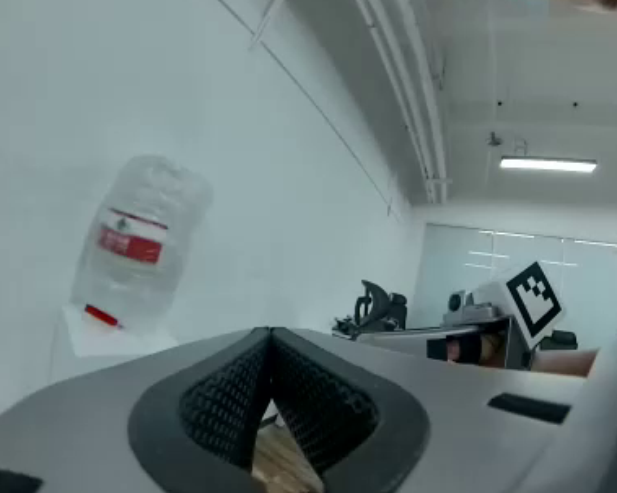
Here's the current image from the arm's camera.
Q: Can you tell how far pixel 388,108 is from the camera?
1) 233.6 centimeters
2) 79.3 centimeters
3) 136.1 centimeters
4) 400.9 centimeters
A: 1
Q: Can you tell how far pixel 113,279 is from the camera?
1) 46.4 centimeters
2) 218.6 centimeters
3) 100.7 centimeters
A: 1
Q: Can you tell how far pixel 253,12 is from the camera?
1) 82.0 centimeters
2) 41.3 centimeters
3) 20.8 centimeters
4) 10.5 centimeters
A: 1
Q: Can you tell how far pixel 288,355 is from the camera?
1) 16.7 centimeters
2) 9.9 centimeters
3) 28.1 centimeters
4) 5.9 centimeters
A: 2
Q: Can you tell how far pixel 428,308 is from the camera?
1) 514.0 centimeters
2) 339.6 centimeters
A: 2
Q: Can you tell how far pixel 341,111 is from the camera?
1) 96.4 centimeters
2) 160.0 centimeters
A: 2
